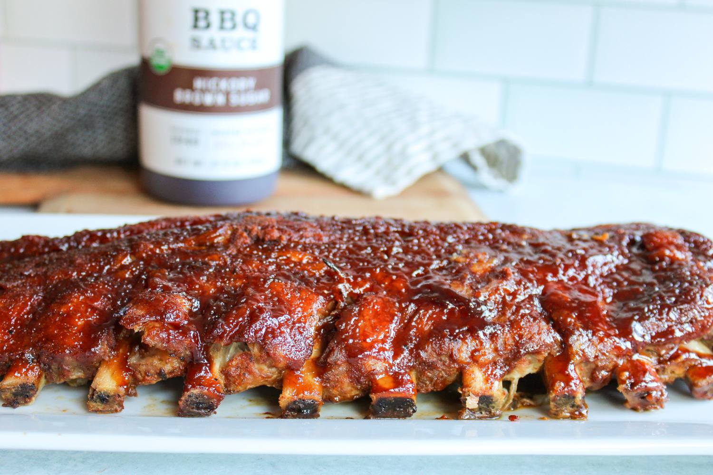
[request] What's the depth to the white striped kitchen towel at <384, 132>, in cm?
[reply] 62.2
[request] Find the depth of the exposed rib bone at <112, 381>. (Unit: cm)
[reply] 39.1
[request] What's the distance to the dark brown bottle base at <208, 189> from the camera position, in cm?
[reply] 55.3
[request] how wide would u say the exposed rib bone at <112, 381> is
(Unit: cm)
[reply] 1.5
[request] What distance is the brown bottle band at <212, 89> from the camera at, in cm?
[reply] 53.8
